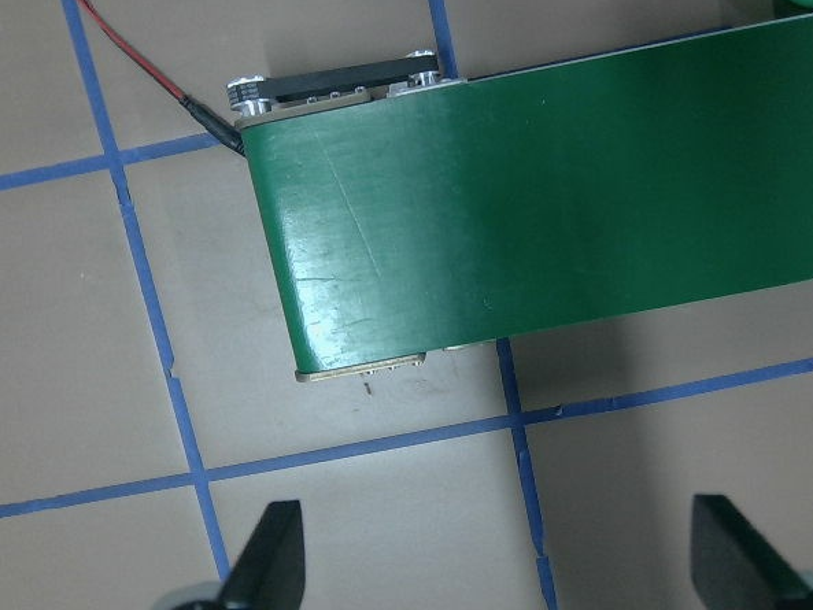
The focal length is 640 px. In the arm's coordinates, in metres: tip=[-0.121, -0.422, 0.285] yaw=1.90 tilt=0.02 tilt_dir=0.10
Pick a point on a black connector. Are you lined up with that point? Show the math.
Black connector: pixel (214, 124)
Where the gripper would land: (467, 332)
Error right in the picture ≈ -0.166 m
Error up in the picture ≈ 0.134 m
Picture right, in the arm's axes = (cos(yaw), sin(yaw)) = (cos(1.90), sin(1.90)) = (-0.323, 0.946)
Picture up, in the arm's axes = (-sin(yaw), cos(yaw)) = (-0.946, -0.323)
Move = error right × picture right + error up × picture up = -0.166 × (-0.323, 0.946) + 0.134 × (-0.946, -0.323) = (-0.073, -0.200) m
Goal = tip + move = (-0.121, -0.422) + (-0.073, -0.200) = (-0.194, -0.622) m
Distance to move = √((-0.073)² + (-0.200)²) = 0.213 m
Lined up (within 0.02 m)? 0.213 ≥ 0.02, so no
